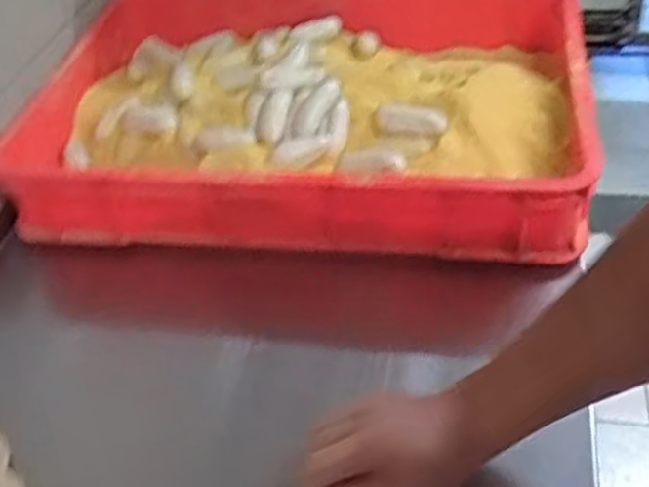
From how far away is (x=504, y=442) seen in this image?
1.809 ft

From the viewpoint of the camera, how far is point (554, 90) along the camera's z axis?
2.841ft

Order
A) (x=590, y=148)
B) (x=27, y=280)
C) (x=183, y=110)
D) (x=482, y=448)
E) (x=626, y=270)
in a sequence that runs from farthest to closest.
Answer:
(x=183, y=110) > (x=27, y=280) > (x=590, y=148) > (x=482, y=448) > (x=626, y=270)

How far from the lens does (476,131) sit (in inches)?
31.99

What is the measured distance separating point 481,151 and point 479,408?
334 mm

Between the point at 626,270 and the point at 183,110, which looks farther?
the point at 183,110

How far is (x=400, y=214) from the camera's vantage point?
714mm

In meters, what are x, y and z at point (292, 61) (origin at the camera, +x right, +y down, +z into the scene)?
(-0.037, -0.211, 0.903)

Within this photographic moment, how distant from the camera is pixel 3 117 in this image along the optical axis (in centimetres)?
91.3

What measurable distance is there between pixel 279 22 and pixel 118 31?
0.736 ft

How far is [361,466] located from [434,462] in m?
0.051

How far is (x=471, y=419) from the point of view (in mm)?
536

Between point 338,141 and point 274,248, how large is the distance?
0.133m

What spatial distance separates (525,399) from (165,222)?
41.7 centimetres

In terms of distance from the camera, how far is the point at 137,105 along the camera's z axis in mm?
924

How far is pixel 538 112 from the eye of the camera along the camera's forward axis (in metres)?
0.833

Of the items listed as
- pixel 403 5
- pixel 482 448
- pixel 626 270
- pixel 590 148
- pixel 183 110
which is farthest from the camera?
pixel 403 5

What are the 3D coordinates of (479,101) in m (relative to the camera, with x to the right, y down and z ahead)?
(0.168, -0.154, 0.840)

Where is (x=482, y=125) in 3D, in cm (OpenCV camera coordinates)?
(16.6, -12.4, 81.7)

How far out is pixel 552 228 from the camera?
0.730 meters

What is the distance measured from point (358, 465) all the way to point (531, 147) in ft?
1.317

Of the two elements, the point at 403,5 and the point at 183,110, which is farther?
the point at 403,5

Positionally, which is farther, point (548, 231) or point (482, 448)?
point (548, 231)
